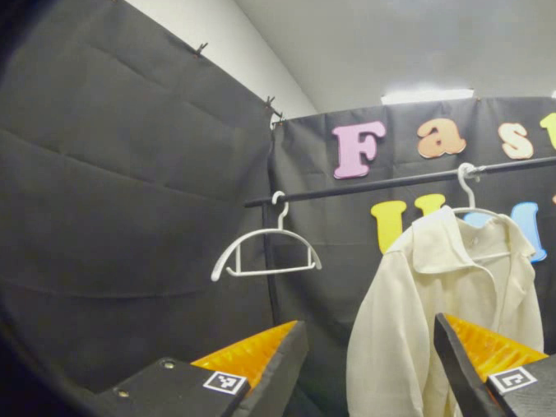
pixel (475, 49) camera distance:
1.62 metres
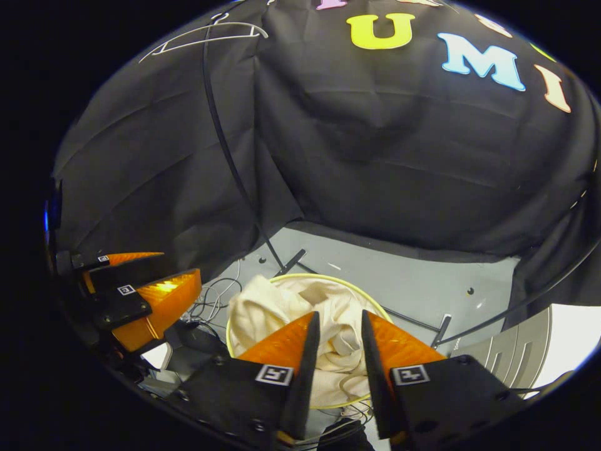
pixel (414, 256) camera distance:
0.82 metres
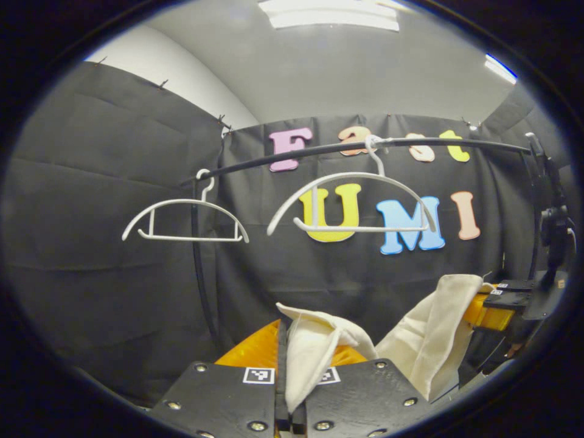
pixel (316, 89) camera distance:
2.19 metres
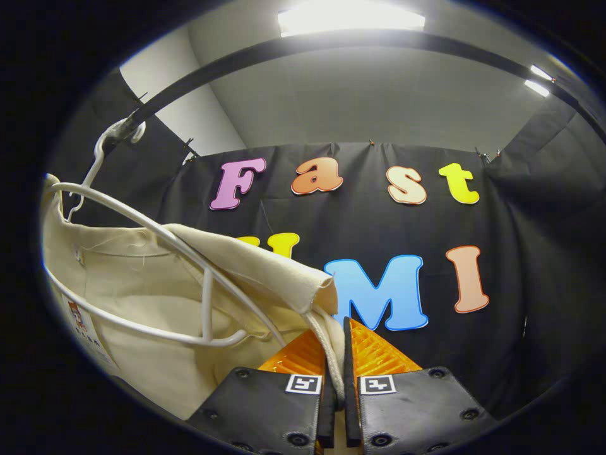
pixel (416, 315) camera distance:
0.49 metres
